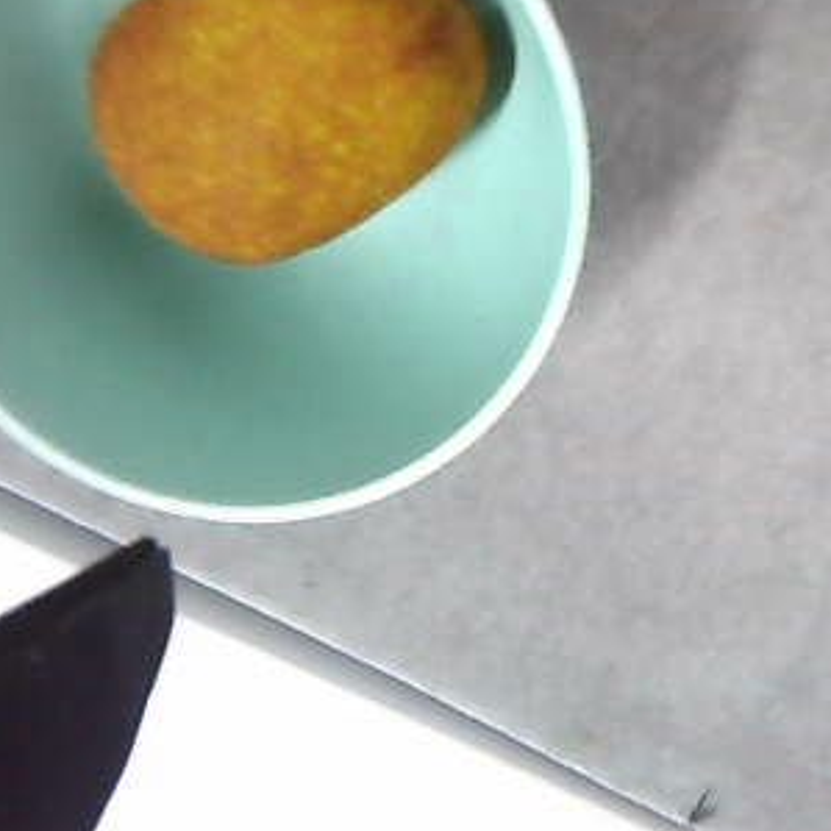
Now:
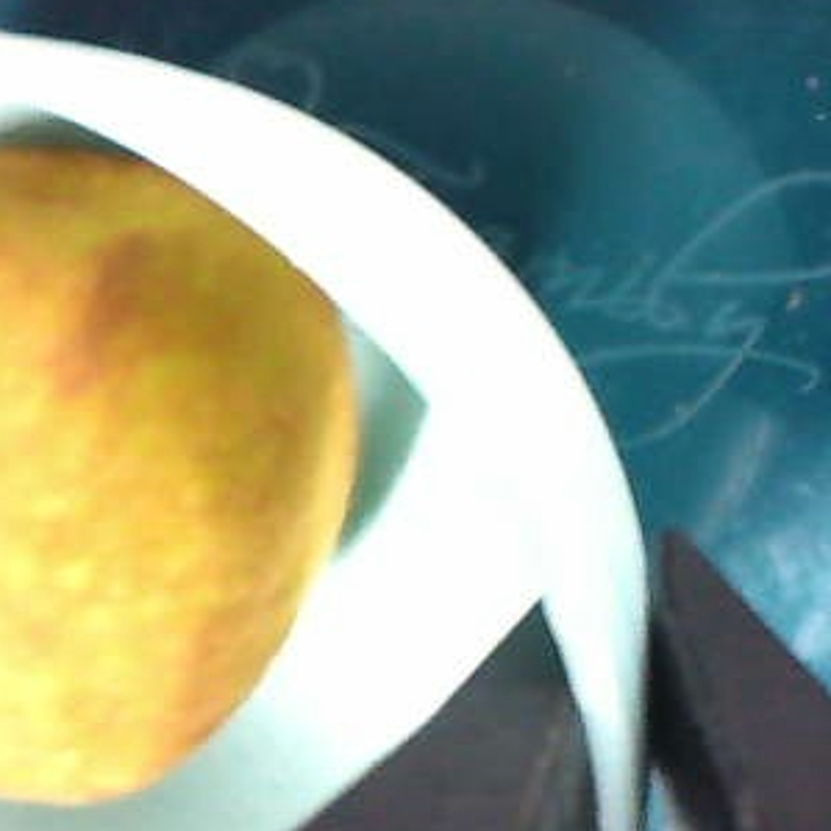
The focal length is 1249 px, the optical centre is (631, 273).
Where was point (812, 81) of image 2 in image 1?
out of view
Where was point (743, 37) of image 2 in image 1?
out of view
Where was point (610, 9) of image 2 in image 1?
out of view
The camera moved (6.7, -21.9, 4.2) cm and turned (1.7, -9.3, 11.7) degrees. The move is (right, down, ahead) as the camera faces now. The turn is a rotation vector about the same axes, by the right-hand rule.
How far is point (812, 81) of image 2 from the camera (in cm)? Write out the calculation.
Same point in image 1: out of view, so can't triangulate
Estimated depth ~ 14.7 cm
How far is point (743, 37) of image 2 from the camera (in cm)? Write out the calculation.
Same point in image 1: out of view, so can't triangulate
Estimated depth ~ 14.7 cm
